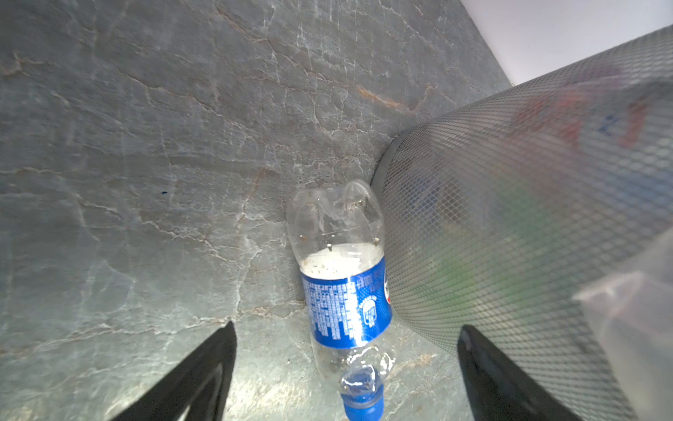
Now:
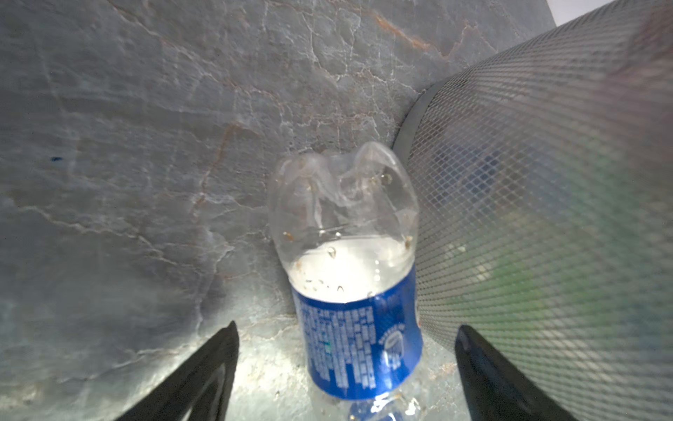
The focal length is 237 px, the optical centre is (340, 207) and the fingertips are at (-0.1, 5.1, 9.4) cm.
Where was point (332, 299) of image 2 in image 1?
[329, 277]
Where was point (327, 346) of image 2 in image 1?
[326, 310]
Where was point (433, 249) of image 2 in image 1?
[400, 250]
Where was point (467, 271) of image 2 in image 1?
[424, 265]
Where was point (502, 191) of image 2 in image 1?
[445, 210]
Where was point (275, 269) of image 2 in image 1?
[288, 267]
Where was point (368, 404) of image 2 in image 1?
[353, 351]
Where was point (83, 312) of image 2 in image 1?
[171, 288]
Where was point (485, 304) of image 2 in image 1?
[439, 288]
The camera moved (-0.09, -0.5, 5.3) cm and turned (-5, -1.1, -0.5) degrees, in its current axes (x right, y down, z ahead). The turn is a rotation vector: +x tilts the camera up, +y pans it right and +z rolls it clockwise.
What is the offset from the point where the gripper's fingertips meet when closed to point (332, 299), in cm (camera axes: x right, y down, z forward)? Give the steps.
Match in image 1: (329, 277)
Lens distortion: small
Corrected for the turn = (329, 277) rotated by (5, 1.1, 0.5) degrees = (333, 255)
Disparity in y = 255 - 299 = -44 px
Pixels from centre = 255 - 207 = 48 px
Depth = (focal length * move down - pixels from centre * move ahead) / disparity = (237 * (-0.5) - 48 * 5.3) / (-44) = (-118.5 - 254.4) / (-44) = -372.9 / (-44) = 8.5 cm
Right of the camera ≈ -0.3 cm
Down from the camera ≈ 3.1 cm
From the fingertips = (right, down, depth) - fingertips = (-0.3, 3.1, 8.5) - (-0.1, 5.1, 9.4) = (-0.2, -2.0, -0.9) cm
Is that point where the fingertips would close? no
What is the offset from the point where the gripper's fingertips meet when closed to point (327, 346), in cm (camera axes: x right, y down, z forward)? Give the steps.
Match in image 1: (326, 310)
Lens distortion: small
Corrected for the turn = (326, 310) rotated by (5, 1.1, 0.5) degrees = (330, 286)
Disparity in y = 286 - 346 = -60 px
Pixels from centre = 286 - 207 = 79 px
Depth = (focal length * move down - pixels from centre * move ahead) / disparity = (237 * (-0.5) - 79 * 5.3) / (-60) = (-118.5 - 418.7) / (-60) = -537.2 / (-60) = 9.0 cm
Right of the camera ≈ -0.5 cm
Down from the camera ≈ 4.9 cm
From the fingertips = (right, down, depth) - fingertips = (-0.5, 4.9, 9.0) - (-0.1, 5.1, 9.4) = (-0.4, -0.2, -0.4) cm
Is that point where the fingertips would close? yes
